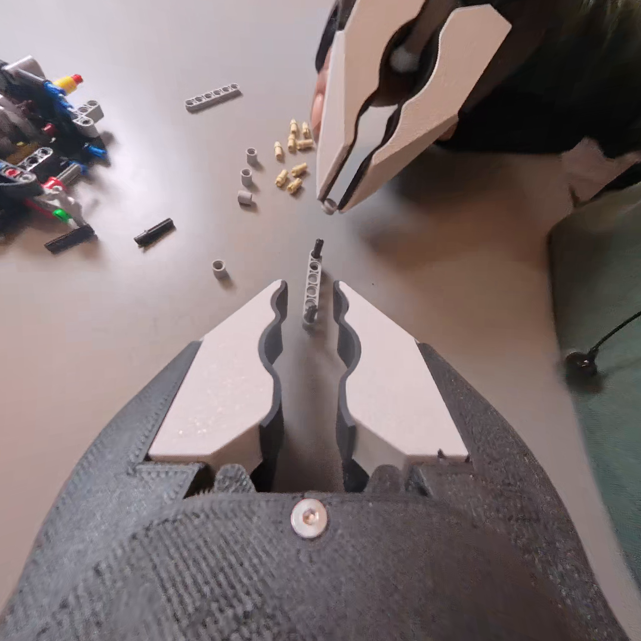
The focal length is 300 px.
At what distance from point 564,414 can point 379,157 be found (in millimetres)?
177

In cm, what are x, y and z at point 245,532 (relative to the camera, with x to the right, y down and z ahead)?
(-1.2, 3.4, 4.9)

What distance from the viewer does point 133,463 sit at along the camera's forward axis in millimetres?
61

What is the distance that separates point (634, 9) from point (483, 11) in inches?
7.83

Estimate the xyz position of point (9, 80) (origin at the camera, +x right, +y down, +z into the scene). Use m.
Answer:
(-0.165, -0.128, 0.151)

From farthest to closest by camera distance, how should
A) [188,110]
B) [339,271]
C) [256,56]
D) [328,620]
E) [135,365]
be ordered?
[256,56] > [188,110] > [339,271] > [135,365] > [328,620]

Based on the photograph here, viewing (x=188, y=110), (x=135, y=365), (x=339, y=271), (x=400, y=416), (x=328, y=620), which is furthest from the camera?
(x=188, y=110)

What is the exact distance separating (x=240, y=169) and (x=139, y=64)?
5.00 inches

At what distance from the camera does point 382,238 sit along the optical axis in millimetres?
204

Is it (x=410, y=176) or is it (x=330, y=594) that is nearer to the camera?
(x=330, y=594)

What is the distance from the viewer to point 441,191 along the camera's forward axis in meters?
0.23

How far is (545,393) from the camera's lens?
0.597 ft

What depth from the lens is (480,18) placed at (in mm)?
125

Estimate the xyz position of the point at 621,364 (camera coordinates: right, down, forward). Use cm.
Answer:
(16.1, 2.2, 16.7)

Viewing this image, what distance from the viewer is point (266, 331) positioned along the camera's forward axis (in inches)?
3.88

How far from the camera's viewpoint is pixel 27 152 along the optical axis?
0.540 ft

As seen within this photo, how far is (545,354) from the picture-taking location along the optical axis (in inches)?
7.60

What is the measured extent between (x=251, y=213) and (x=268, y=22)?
231 millimetres

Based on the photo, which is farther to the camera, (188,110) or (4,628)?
(188,110)

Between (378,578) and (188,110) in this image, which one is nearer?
(378,578)

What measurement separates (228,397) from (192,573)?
0.04 meters

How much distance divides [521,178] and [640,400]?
0.19 meters

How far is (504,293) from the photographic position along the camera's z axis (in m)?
0.21
